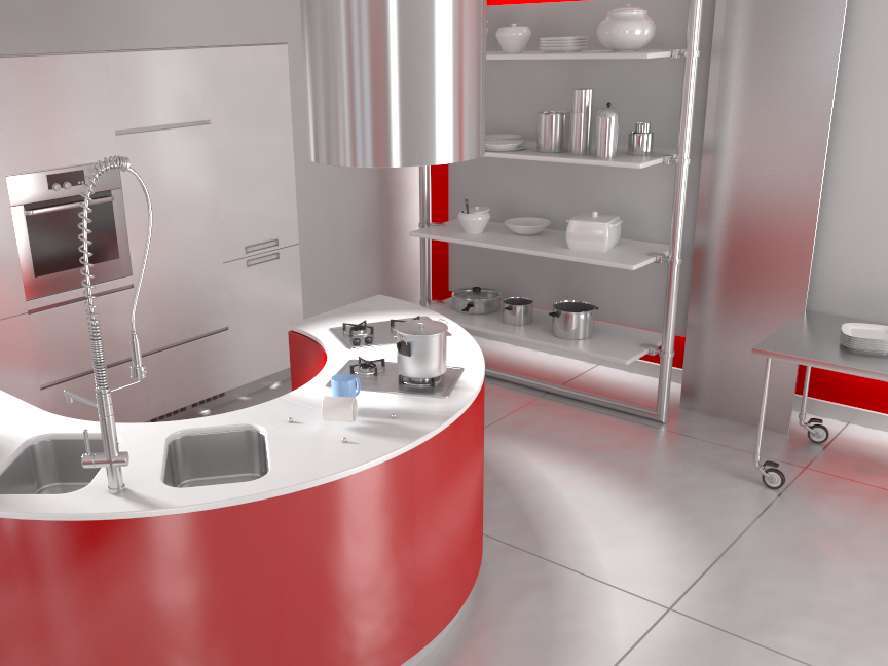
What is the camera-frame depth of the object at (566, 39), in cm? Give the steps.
Opposite edges: (539, 41), (586, 39)
True size across the view ≈ 25.0 cm
Apparent size = sqrt((586 - 539)^2 + (41 - 39)^2) = 47 px
Focal length ≈ 910 px
Depth = focal length * true size / apparent size = 910 * 25.0 / 47 = 484.0 cm
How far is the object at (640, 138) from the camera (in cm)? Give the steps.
Opposite edges: (640, 122), (640, 155)
True size across the view ≈ 17.1 cm
Apparent size = 155 - 122 = 33 px
Depth = focal length * true size / apparent size = 910 * 17.1 / 33 = 471.5 cm
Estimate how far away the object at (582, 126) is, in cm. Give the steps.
Opposite edges: (582, 89), (578, 154)
True size across the view ≈ 34.1 cm
Apparent size = sqrt((582 - 578)^2 + (154 - 89)^2) = 65 px
Depth = focal length * true size / apparent size = 910 * 34.1 / 65 = 477.4 cm
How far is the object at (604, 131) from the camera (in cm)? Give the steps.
Opposite edges: (608, 102), (606, 159)
True size across the view ≈ 29.2 cm
Apparent size = sqrt((608 - 606)^2 + (159 - 102)^2) = 57 px
Depth = focal length * true size / apparent size = 910 * 29.2 / 57 = 466.2 cm
